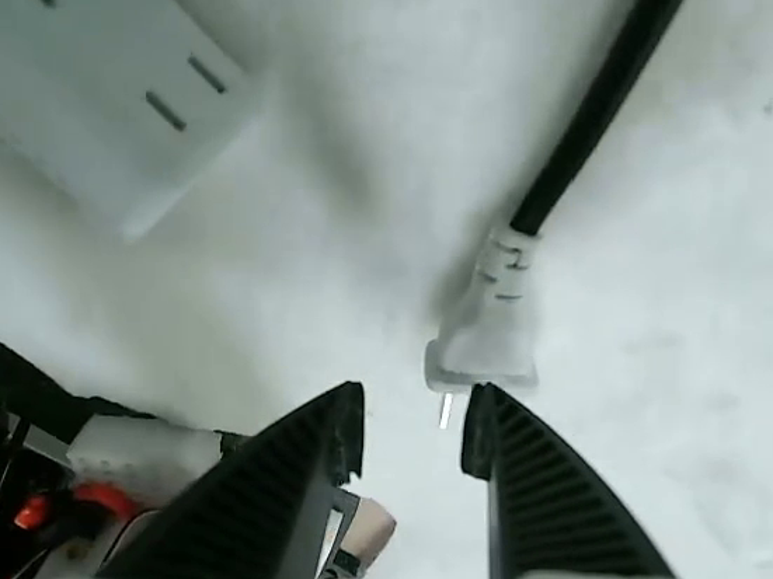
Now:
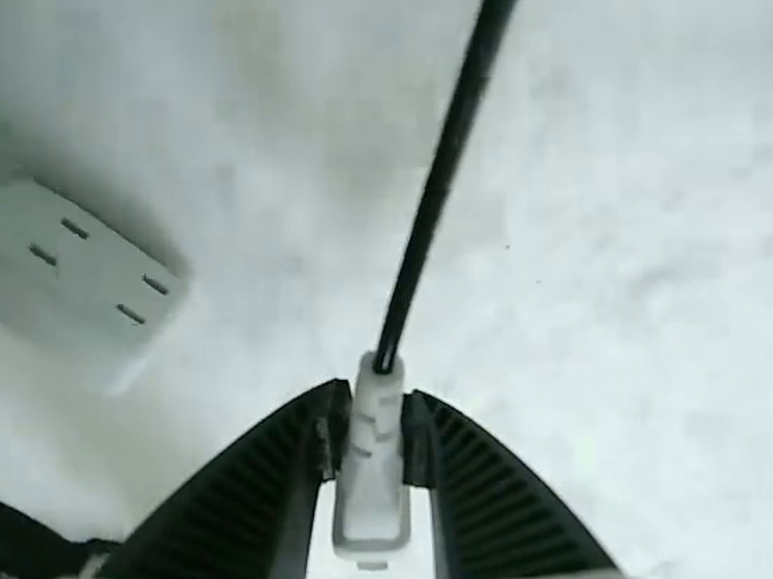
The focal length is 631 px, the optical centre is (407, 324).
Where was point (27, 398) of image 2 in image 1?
[23, 218]
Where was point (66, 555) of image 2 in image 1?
[67, 408]
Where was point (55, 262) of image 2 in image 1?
[54, 3]
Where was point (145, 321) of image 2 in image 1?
[186, 128]
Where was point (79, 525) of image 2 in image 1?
[82, 379]
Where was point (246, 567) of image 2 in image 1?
on the gripper
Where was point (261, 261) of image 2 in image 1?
[371, 65]
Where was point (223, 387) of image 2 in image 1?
[280, 247]
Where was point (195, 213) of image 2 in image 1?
out of view
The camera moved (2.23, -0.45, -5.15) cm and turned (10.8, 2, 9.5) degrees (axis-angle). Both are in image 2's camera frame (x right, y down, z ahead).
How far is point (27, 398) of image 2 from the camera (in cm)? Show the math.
Same point in image 1: (23, 218)
Lens distortion: small
With the camera's turn undone = (23, 218) rotated by (-10.8, -2, -9.5) degrees = (-9, 404)
Shift in x = -9 - 27 = -36 px
Pixels from centre = -9 - 407 = -416 px
Depth = (focal length * move right - pixels from centre * move ahead) / shift = (631 * 2.23 - (-416) * (-5.15)) / (-36) = (1407.13 - 2142.4) / (-36) = -735.27 / (-36) = 20.4 cm
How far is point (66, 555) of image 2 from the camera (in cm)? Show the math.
Same point in image 1: (67, 408)
Lens distortion: small
With the camera's turn undone = (67, 408) rotated by (-10.8, -2, -9.5) degrees = (49, 599)
Shift in y = 599 - 555 = 44 px
Pixels from centre = 599 - 324 = 275 px
Depth = (focal length * move down - pixels from centre * move ahead) / shift = (631 * (-0.45) - 275 * (-5.15)) / 44 = (-283.95 - (-1416.25)) / 44 = 1132.3 / 44 = 25.7 cm
